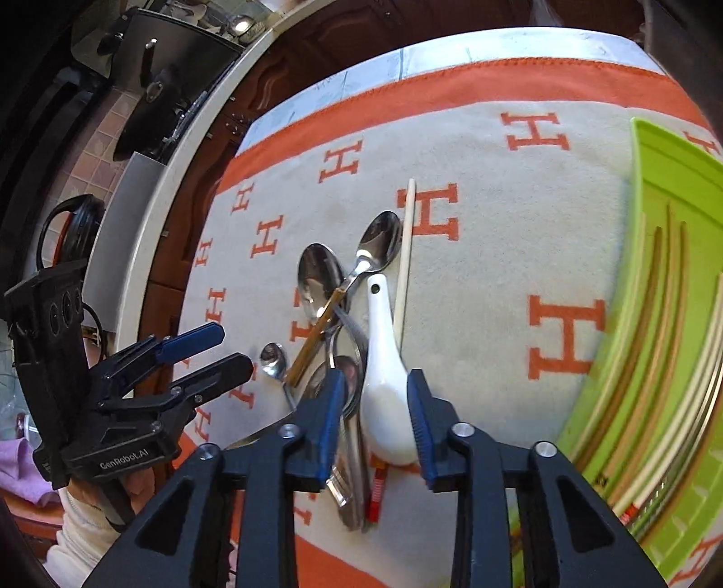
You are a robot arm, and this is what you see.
In the real scene, point (415, 302) and the white ceramic spoon seen at (384, 376) are separated by 0.049 m, point to point.
Along the camera's viewing axis, the white ceramic spoon seen at (384, 376) is 0.146 m out.
Point (502, 295) has a depth from the camera of 0.141 m.
The distance of point (190, 118) from point (164, 141) is about 0.112 m.
